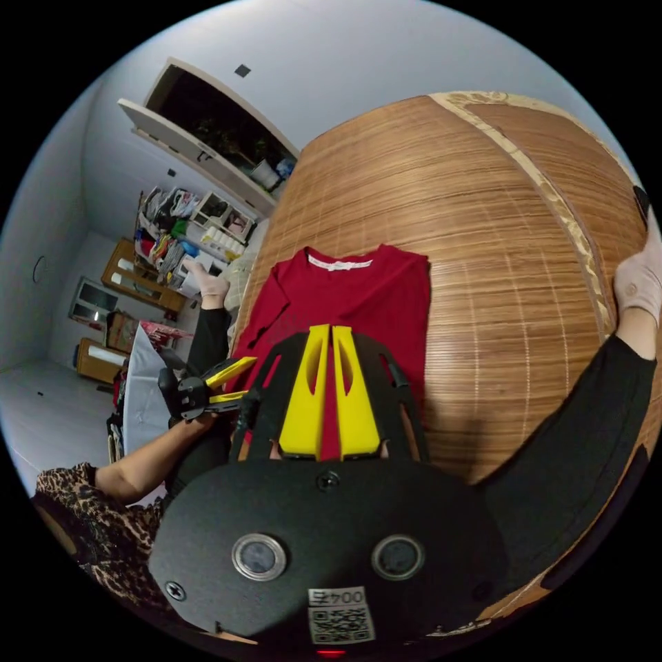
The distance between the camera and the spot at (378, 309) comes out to 0.259 metres.
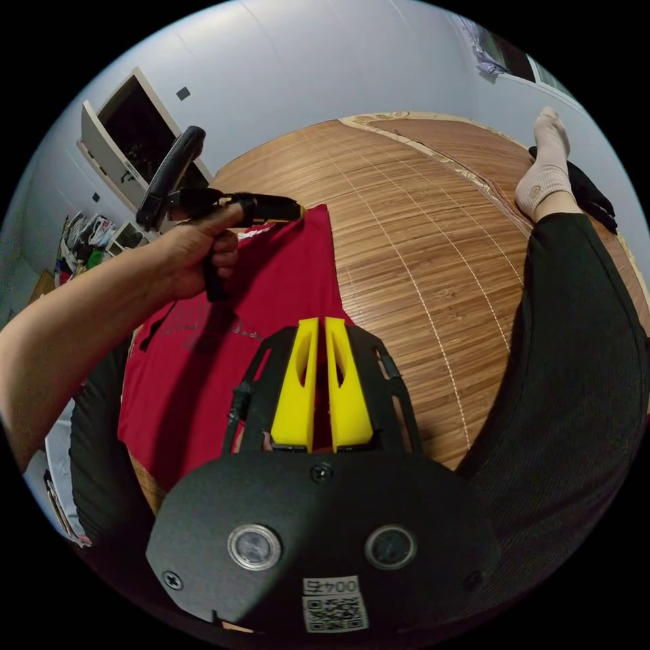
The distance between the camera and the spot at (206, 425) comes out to 0.154 metres.
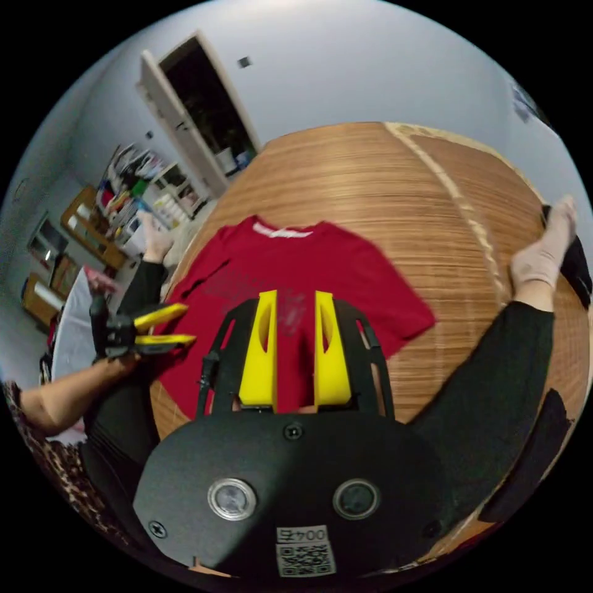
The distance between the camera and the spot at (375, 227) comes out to 0.276 metres.
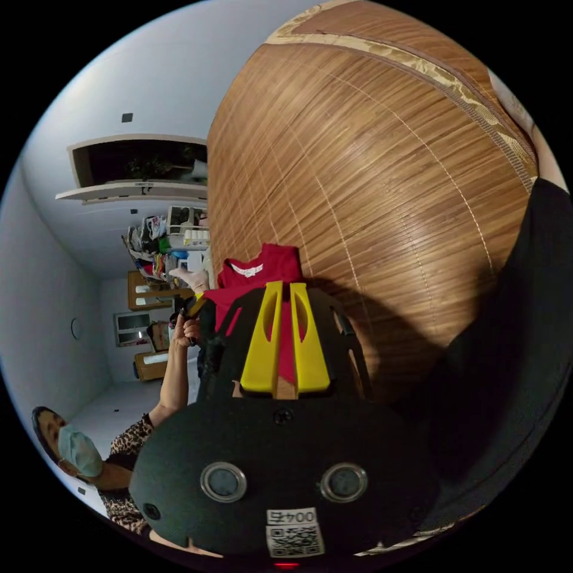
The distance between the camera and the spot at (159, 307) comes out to 3.499 metres.
